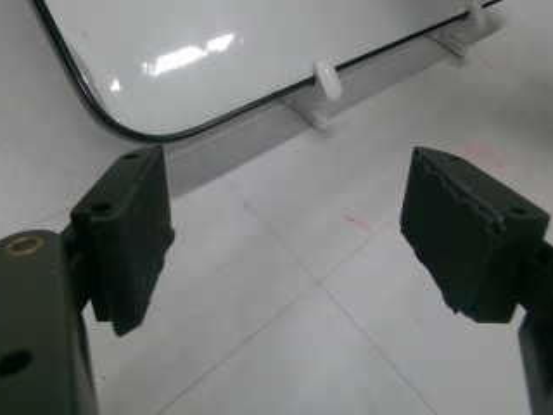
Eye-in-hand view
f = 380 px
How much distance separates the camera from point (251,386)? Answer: 13.6 cm
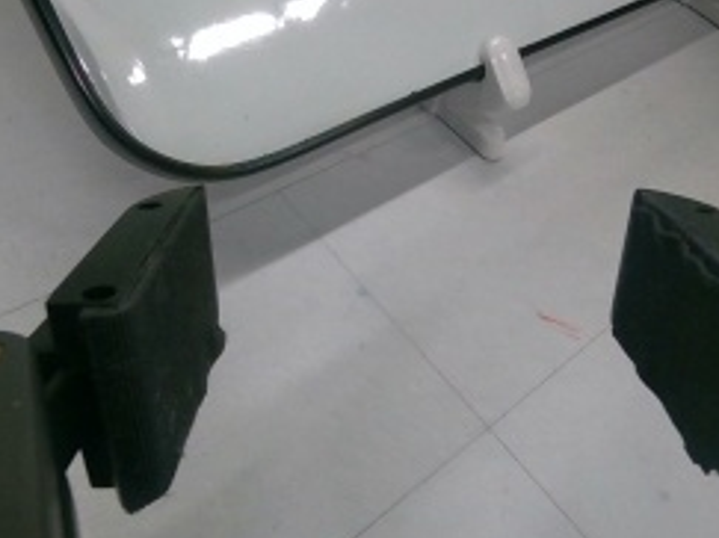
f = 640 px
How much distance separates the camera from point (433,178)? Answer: 20.9 cm
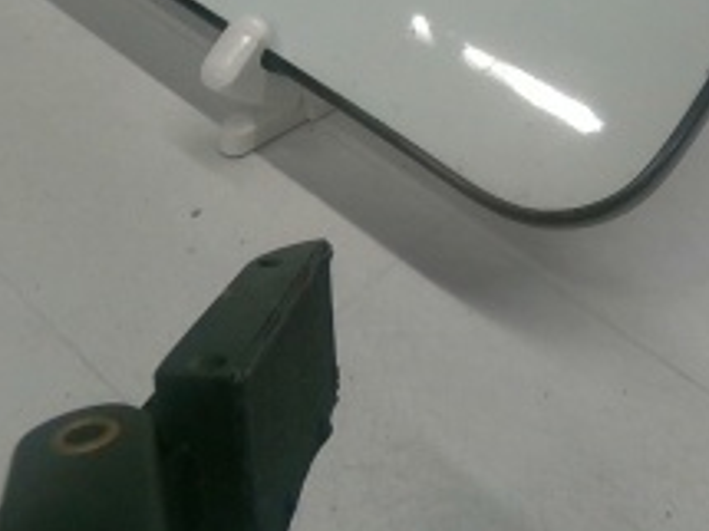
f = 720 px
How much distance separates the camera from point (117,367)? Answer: 17.4 cm
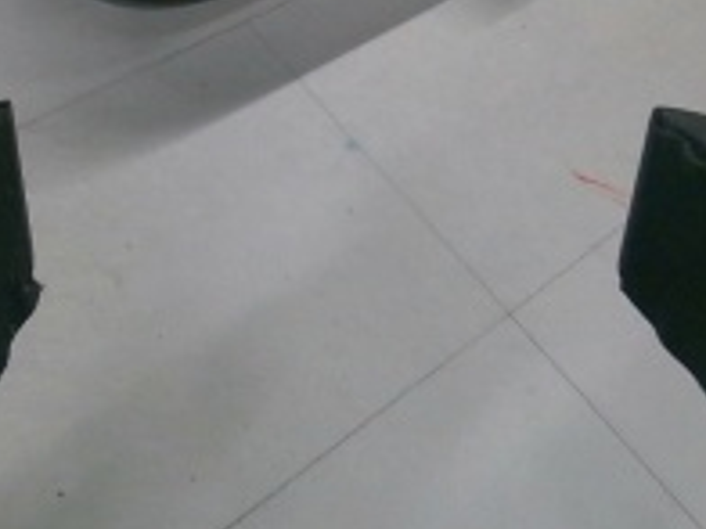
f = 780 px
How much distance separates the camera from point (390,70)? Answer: 18.6 cm
